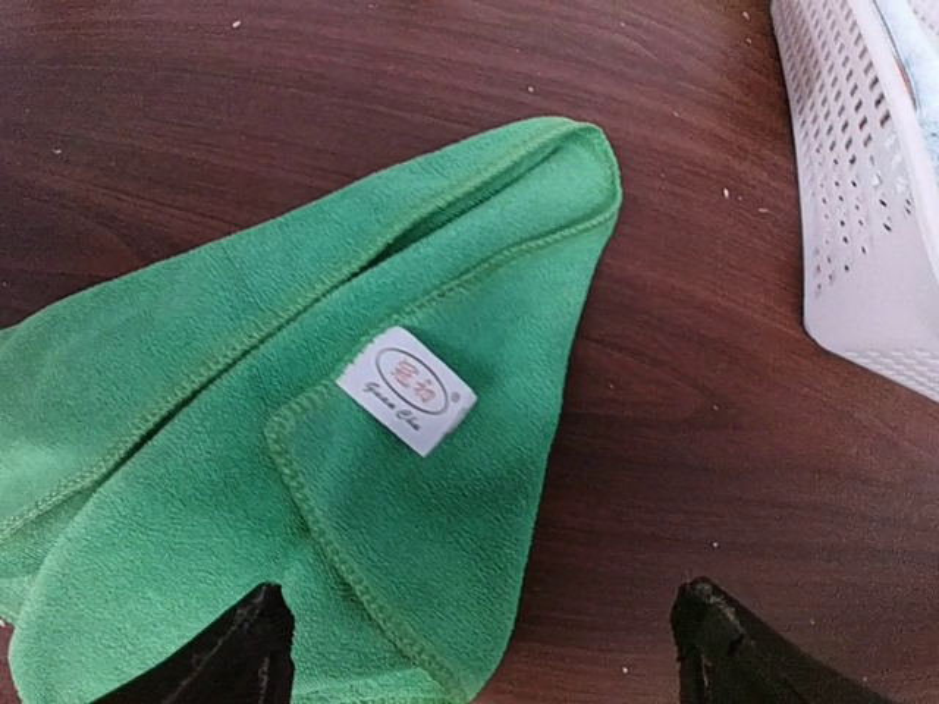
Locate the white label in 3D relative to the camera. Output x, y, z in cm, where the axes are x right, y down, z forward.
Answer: (-2.2, 0.9, 13.8)
